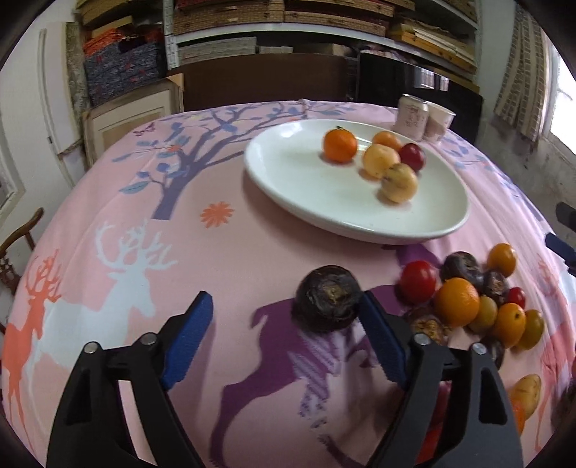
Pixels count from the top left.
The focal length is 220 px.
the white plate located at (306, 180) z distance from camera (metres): 0.230
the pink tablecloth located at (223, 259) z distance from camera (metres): 0.166
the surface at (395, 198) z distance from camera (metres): 0.191
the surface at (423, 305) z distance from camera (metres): 0.137
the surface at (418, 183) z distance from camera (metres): 0.237
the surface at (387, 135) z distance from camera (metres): 0.249
